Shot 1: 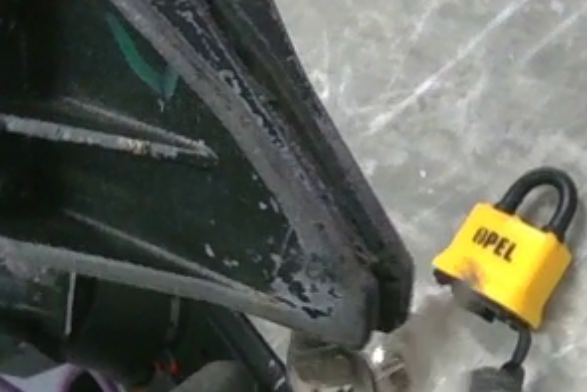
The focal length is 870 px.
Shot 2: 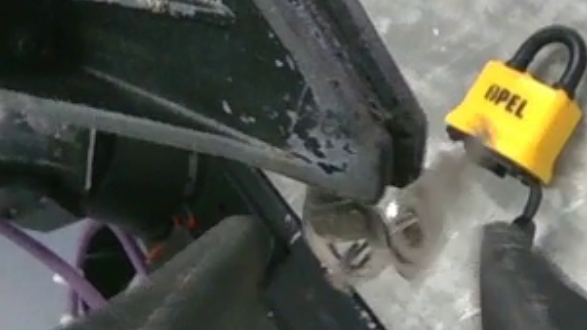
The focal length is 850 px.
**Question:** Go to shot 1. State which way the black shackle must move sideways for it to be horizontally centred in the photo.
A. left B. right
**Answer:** A. left

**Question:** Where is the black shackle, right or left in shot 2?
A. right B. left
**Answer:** A. right

